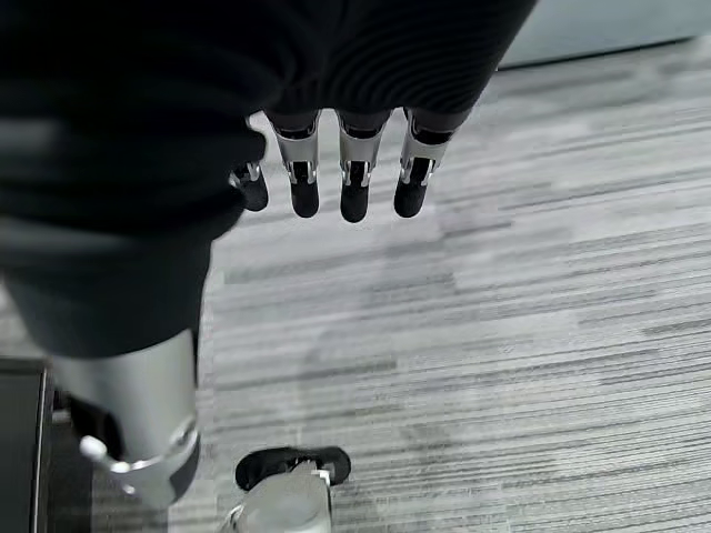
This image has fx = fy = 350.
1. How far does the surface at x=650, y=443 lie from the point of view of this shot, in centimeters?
53.4cm.
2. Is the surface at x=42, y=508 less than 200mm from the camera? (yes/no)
No.
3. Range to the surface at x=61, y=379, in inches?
2.5in.
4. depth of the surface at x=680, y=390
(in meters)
0.549m.
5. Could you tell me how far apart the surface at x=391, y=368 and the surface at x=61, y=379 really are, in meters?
0.573m.
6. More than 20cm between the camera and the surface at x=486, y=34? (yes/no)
No.
